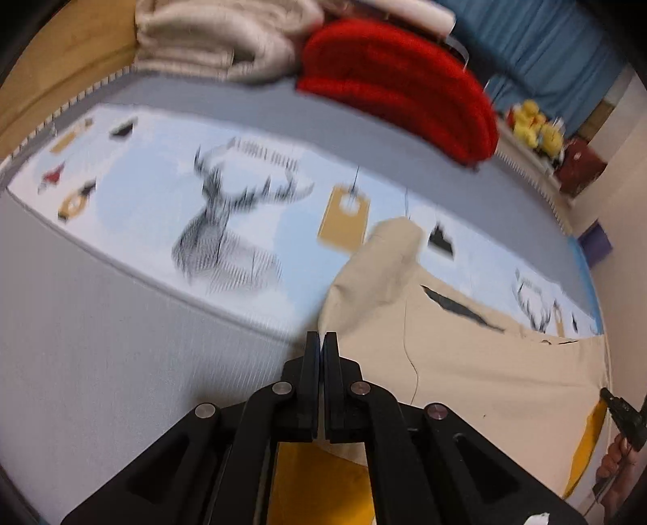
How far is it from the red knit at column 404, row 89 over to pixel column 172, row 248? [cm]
56.0
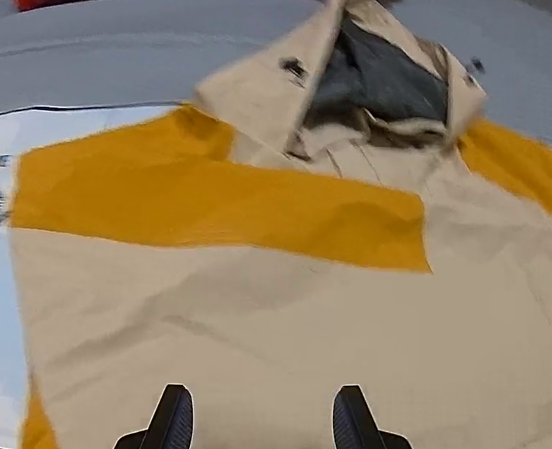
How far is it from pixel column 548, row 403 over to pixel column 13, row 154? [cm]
48.8
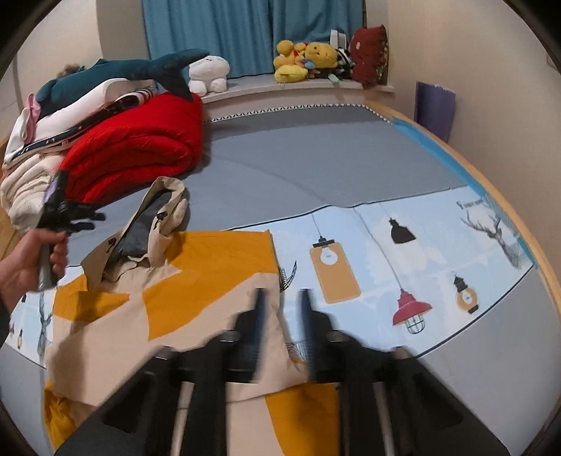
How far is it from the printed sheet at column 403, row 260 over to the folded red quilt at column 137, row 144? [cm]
68.1
